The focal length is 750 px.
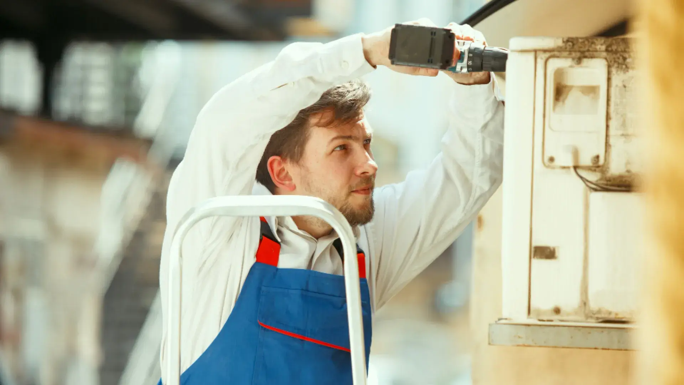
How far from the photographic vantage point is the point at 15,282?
7273 millimetres

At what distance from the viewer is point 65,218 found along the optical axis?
26.0 ft

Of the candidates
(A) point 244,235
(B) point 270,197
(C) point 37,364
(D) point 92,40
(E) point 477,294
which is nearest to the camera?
(B) point 270,197

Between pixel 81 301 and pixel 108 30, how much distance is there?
3.35m

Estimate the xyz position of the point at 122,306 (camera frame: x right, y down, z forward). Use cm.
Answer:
(-217, 112, 736)

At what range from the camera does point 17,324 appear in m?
7.09

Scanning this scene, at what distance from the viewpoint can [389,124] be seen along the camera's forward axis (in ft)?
47.1

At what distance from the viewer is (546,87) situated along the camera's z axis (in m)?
1.33

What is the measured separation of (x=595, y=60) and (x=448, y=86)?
935 millimetres

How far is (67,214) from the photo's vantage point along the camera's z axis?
7.93 meters

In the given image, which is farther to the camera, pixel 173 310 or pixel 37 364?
pixel 37 364

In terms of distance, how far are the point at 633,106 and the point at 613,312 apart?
1.18 feet

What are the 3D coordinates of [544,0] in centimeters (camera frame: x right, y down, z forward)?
(48, -45, 176)

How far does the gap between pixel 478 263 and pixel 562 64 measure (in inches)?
50.1

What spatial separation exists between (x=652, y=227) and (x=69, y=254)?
8.05 meters

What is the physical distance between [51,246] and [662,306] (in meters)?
7.89

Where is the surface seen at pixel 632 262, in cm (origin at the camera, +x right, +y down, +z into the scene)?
(49, 12, 126)

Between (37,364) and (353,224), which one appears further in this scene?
(37,364)

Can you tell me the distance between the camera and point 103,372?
7160 mm

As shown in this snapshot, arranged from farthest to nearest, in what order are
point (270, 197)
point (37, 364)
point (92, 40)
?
point (92, 40) → point (37, 364) → point (270, 197)

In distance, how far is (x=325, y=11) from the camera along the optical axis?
360 inches

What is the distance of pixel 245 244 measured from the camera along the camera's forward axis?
187cm

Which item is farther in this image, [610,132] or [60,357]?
[60,357]
